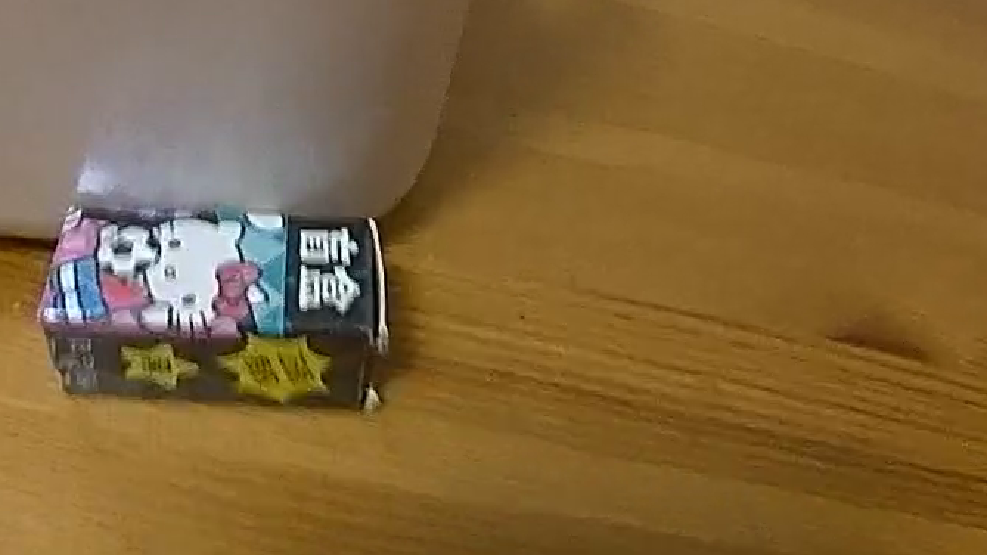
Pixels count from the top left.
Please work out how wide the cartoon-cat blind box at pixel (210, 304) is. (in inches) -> about 1 in
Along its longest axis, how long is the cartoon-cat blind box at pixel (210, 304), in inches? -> about 2 in
